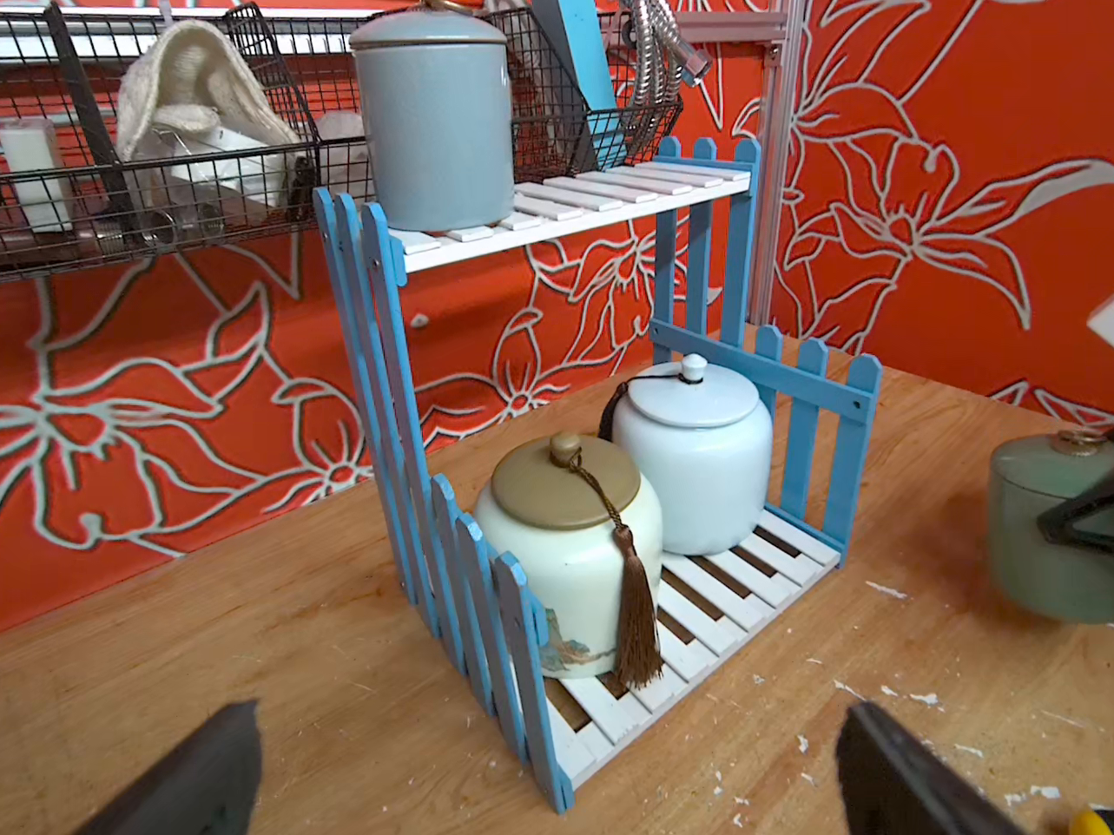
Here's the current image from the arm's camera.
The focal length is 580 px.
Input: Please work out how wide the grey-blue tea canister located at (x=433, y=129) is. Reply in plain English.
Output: I'd estimate 0.073 metres.
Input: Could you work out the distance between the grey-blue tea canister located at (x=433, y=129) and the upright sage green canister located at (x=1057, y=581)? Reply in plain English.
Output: Somewhere around 0.443 metres.
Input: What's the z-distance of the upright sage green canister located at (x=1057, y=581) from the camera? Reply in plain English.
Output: Roughly 0.361 metres from the viewpoint.
